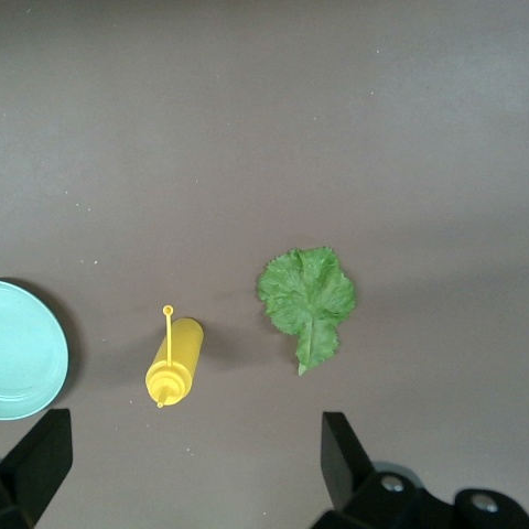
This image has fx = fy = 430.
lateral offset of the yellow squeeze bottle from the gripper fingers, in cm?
2.7 centimetres to the left
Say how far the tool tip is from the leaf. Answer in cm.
around 39.7 centimetres
